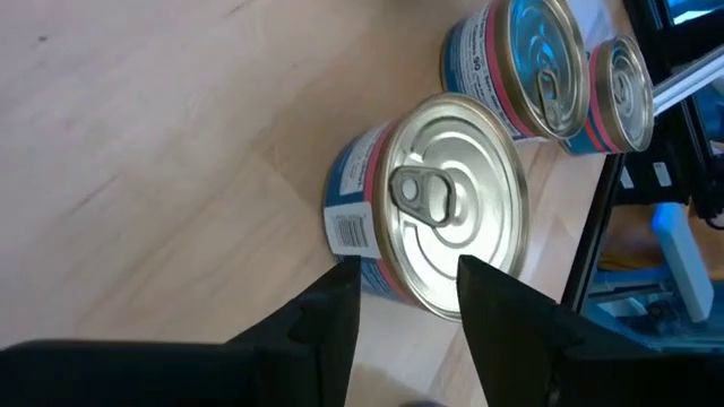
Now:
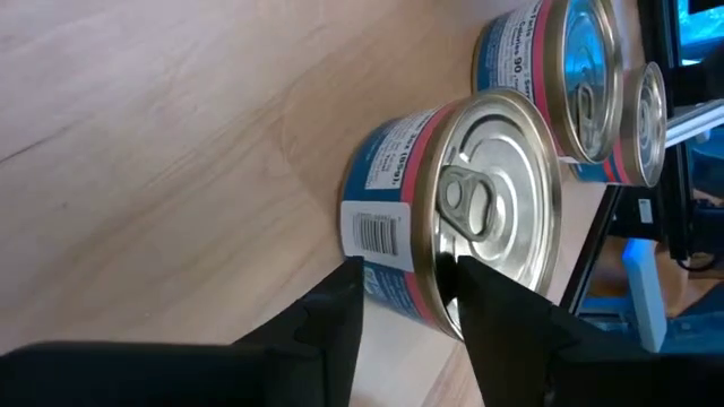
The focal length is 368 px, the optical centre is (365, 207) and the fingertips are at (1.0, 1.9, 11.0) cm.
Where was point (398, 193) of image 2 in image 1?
[362, 194]
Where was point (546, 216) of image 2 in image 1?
[514, 197]
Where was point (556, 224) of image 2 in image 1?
[524, 203]
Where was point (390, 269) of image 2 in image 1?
[366, 259]
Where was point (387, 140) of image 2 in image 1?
[354, 151]
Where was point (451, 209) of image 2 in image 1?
[409, 202]
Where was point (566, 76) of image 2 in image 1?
[517, 67]
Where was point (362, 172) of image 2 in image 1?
[337, 181]
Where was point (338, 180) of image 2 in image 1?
[322, 189]
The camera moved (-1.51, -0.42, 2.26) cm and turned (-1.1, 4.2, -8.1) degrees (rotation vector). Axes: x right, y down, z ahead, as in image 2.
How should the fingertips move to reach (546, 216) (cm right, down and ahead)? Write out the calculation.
Match in image 1: (514, 197)
Lens distortion: small
Corrected for the turn = (514, 197) rotated by (1.1, -4.2, 8.1) degrees = (484, 209)
Disparity in x = 484 - 546 = -62 px
Pixels from centre = 484 - 365 = 119 px
Depth = (focal length * move right - pixels from centre * move ahead) / disparity = (368 * (-1.51) - 119 * 2.26) / (-62) = (-555.68 - 268.94) / (-62) = -824.62 / (-62) = 13.3 cm
Right of the camera = (x - centre x) * depth / focal length = (546 - 365) * 13.3 / 368 = 6.5 cm
Down from the camera = (y - centre y) * depth / focal length = (216 - 207) * 13.3 / 368 = 0.3 cm
From the fingertips = (right, down, depth) - fingertips = (6.5, 0.3, 13.3) - (1.0, 1.9, 11.0) = (5.5, -1.6, 2.3) cm
Would closing now pinch that exact spot? no
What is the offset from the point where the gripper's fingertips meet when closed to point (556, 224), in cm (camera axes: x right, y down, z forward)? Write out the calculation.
Match in image 1: (524, 203)
Lens distortion: small
Corrected for the turn = (524, 203) rotated by (1.1, -4.2, 8.1) degrees = (492, 216)
Disparity in x = 492 - 556 = -64 px
Pixels from centre = 492 - 365 = 127 px
Depth = (focal length * move right - pixels from centre * move ahead) / disparity = (368 * (-1.51) - 127 * 2.26) / (-64) = (-555.68 - 287.02) / (-64) = -842.7 / (-64) = 13.2 cm
Right of the camera = (x - centre x) * depth / focal length = (556 - 365) * 13.2 / 368 = 6.9 cm
Down from the camera = (y - centre y) * depth / focal length = (224 - 207) * 13.2 / 368 = 0.6 cm
From the fingertips = (right, down, depth) - fingertips = (6.9, 0.6, 13.2) - (1.0, 1.9, 11.0) = (5.9, -1.3, 2.2) cm
Would closing now pinch that exact spot? no
